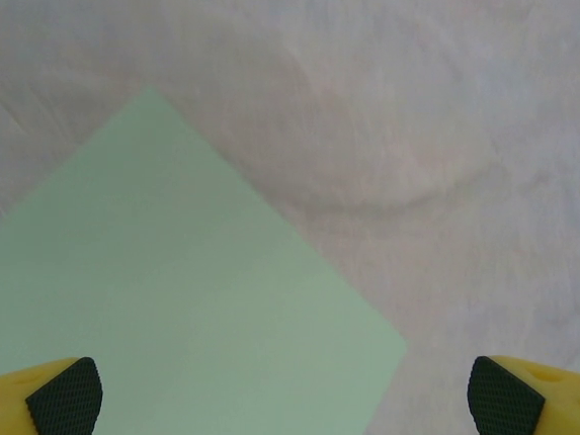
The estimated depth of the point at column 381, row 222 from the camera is 0.225 meters.
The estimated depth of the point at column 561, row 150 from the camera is 0.338 meters.
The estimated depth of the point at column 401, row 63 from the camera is 0.244 meters.
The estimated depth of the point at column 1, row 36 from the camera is 0.138 meters.
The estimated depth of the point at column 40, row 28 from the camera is 0.145 meters.
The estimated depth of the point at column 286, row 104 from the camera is 0.199 meters.
